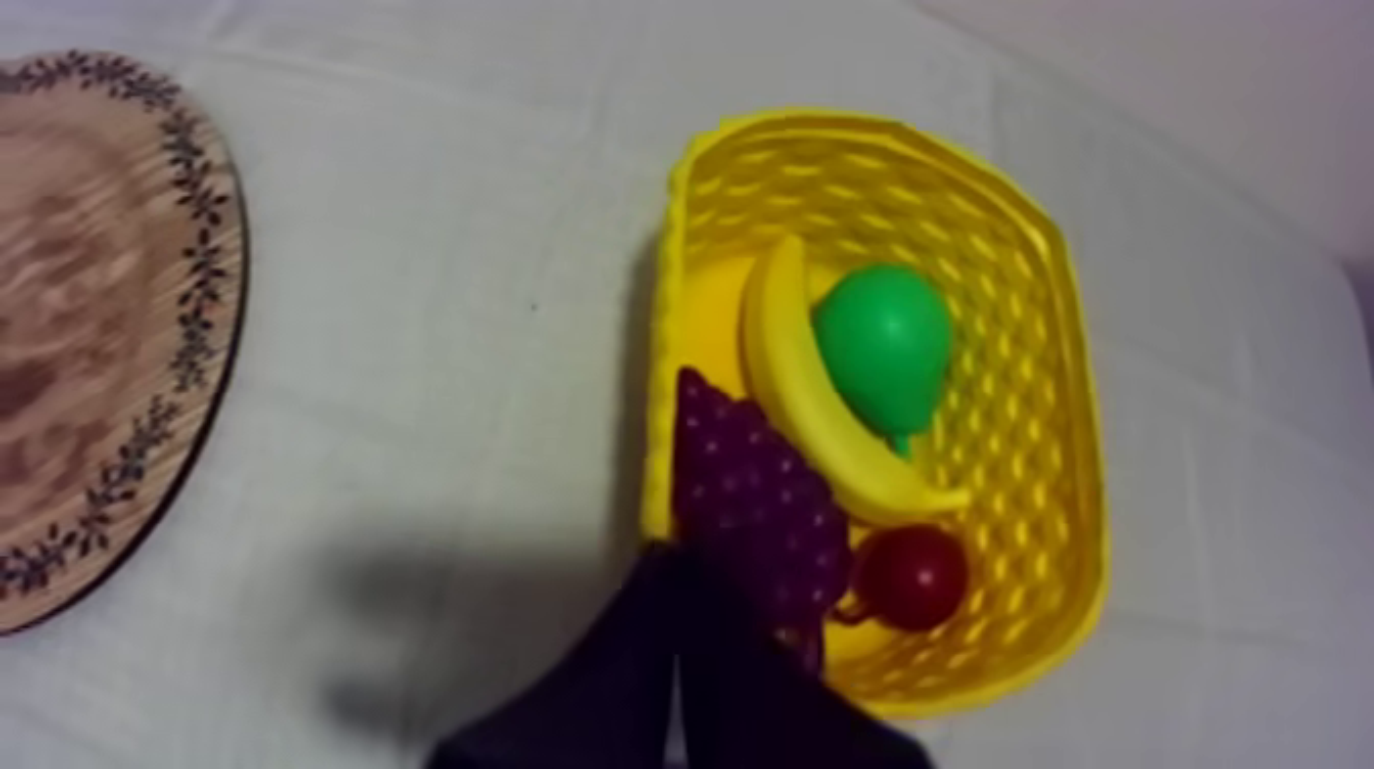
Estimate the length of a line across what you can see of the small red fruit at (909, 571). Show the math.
Real size ~ 4.3 cm
Edges: (900, 628), (917, 525)
Size in pixels = sqrt((917 - 900)**2 + (628 - 525)**2) = 104 px
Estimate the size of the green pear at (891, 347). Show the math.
Real size ~ 6.3 cm
Edges: (843, 396), (943, 296)
Size in pixels = sqrt((943 - 843)**2 + (396 - 296)**2) = 141 px
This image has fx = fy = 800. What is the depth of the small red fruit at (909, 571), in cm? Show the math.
Distance = focal length * real size / size in pixels = 800 * 4.3 / 104 = 33.1 cm
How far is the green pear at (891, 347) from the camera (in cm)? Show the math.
Distance = focal length * real size / size in pixels = 800 * 6.3 / 141 = 35.7 cm
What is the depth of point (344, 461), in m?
0.296
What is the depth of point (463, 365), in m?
0.323
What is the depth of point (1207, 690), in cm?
37.8
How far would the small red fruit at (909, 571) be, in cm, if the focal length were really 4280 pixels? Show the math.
Distance = focal length * real size / size in pixels = 4280 * 4.3 / 104 = 177.0 cm
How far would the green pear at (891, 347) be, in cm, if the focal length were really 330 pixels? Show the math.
Distance = focal length * real size / size in pixels = 330 * 6.3 / 141 = 14.7 cm
